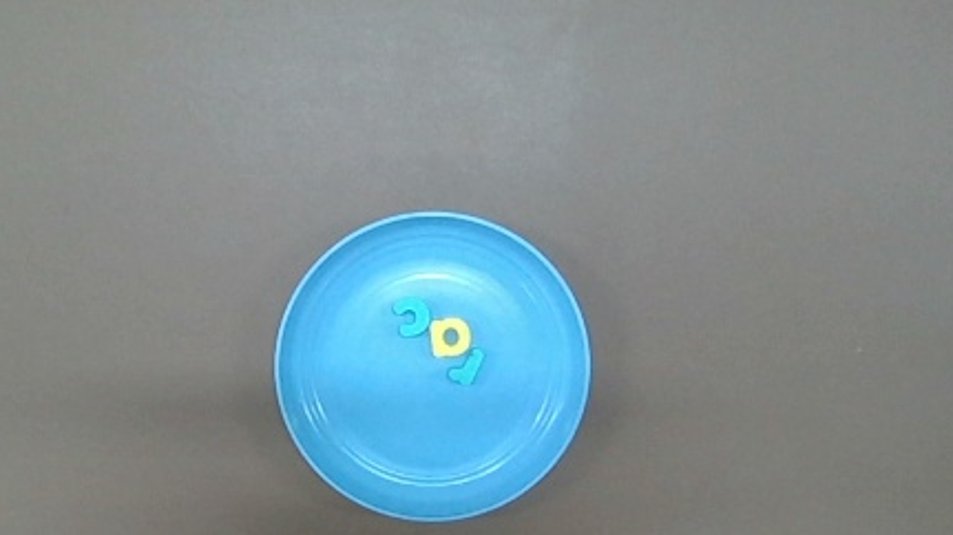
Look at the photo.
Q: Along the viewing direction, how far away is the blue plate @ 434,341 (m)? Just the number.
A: 0.549
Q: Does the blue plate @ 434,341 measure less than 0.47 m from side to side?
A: Yes
